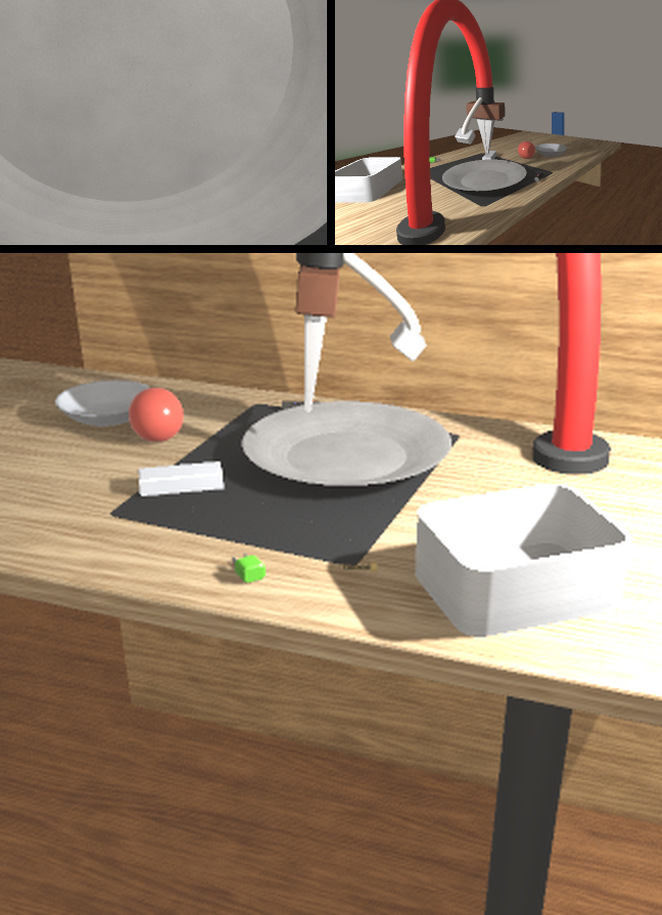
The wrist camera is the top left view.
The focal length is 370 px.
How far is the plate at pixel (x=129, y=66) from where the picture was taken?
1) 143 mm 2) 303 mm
1)
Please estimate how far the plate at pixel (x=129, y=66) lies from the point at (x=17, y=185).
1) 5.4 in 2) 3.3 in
2)
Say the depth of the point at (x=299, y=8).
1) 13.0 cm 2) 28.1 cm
1)
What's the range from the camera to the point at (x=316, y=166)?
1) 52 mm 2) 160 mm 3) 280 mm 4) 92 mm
2)
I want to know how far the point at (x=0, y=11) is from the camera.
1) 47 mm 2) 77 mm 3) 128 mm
3)
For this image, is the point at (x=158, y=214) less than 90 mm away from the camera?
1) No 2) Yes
1)
